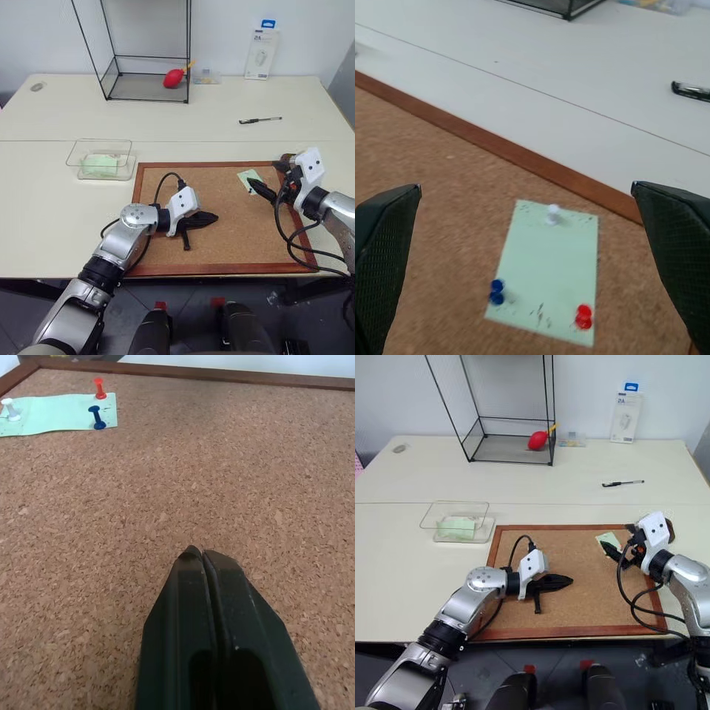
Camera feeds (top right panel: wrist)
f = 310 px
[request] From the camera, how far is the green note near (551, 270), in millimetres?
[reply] The green note near (551, 270) sits about 160 mm away.
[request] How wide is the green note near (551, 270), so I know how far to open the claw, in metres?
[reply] Maybe 0.050 m.
